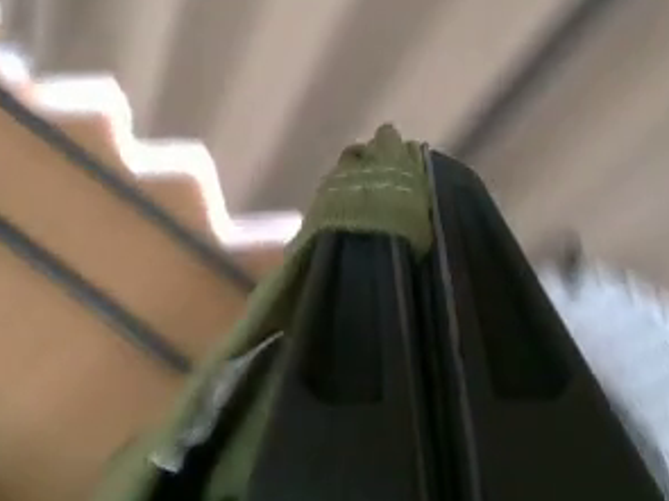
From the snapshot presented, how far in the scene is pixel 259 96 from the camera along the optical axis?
1.000 metres

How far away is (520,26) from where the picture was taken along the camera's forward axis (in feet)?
2.459

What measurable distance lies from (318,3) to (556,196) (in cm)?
35.5

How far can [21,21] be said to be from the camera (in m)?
1.061

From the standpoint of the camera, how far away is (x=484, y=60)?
0.801 m

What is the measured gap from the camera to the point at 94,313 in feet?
3.076

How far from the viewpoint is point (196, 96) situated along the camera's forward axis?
3.396 feet

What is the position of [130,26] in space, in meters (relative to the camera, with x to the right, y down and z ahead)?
(-0.278, -0.307, 0.997)

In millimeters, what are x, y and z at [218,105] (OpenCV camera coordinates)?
(-160, -204, 1027)

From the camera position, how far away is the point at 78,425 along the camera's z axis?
87.2 centimetres

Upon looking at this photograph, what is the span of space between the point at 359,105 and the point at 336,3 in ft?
0.476

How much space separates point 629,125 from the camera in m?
0.767

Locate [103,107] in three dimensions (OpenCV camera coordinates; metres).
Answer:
(-0.333, -0.208, 1.065)

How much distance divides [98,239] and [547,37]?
61.8cm

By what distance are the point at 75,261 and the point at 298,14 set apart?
1.387ft

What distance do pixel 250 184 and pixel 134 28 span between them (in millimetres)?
273

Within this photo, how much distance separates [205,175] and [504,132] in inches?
17.84

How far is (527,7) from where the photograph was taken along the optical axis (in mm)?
731
